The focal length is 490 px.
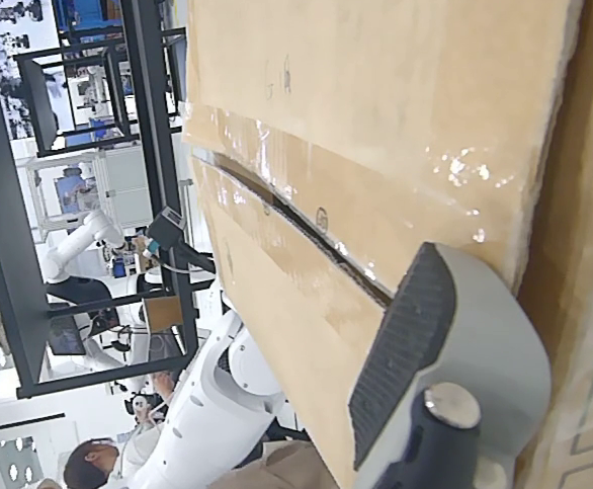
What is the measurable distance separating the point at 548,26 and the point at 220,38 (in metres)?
0.22

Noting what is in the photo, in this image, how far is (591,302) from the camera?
0.336 ft

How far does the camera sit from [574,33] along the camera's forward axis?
8.4 centimetres

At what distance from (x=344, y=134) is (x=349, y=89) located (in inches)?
0.52

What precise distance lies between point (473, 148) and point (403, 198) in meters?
0.03

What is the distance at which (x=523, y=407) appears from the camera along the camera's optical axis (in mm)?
87

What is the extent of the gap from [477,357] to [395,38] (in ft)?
0.24

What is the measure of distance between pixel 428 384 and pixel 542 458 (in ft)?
0.17

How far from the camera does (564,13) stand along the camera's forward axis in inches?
3.24

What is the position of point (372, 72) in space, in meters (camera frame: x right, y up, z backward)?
(0.019, 0.043, -0.132)

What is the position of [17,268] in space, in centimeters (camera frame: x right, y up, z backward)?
(-50.4, -5.7, -81.3)

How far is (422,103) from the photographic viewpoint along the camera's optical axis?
0.379ft

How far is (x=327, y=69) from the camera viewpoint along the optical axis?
0.15 metres

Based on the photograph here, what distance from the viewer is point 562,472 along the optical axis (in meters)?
0.12

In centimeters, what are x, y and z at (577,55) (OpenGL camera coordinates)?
(4.5, 3.0, -8.8)

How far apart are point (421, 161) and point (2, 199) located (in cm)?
85.3

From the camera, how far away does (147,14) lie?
30.27 inches

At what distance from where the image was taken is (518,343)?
3.53 inches
